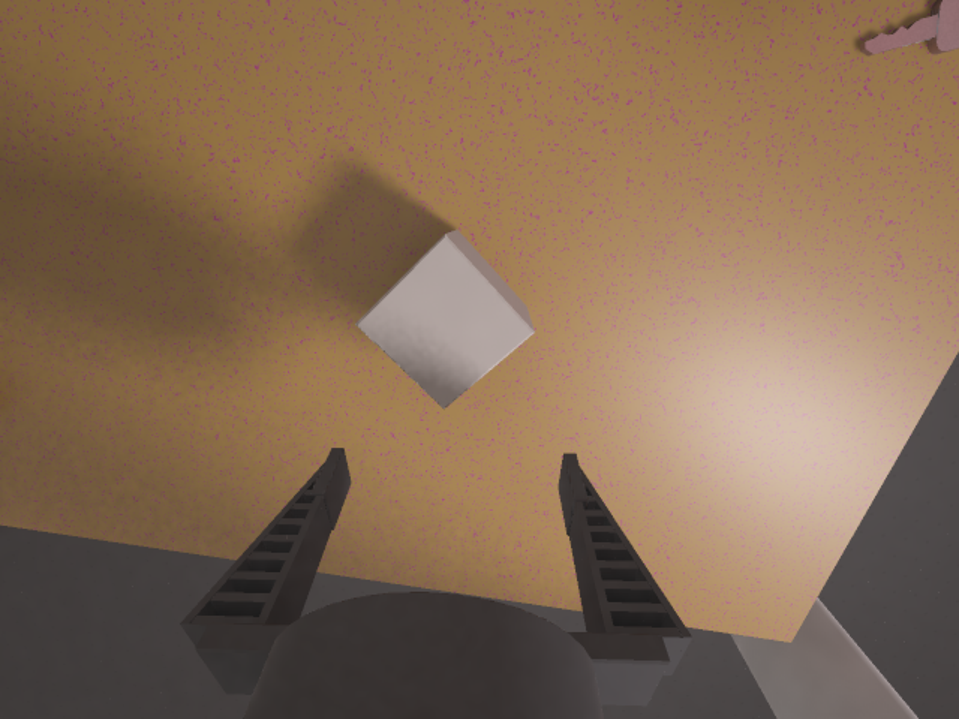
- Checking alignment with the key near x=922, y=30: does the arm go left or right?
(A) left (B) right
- (B)
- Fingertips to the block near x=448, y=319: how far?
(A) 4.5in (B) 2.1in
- (B)
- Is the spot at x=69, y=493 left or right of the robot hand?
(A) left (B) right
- (A)
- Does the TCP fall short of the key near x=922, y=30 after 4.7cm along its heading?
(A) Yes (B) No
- (A)
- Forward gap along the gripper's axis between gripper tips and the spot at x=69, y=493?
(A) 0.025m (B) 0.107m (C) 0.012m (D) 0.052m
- (D)
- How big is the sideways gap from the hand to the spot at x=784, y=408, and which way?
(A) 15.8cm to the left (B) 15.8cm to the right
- (B)
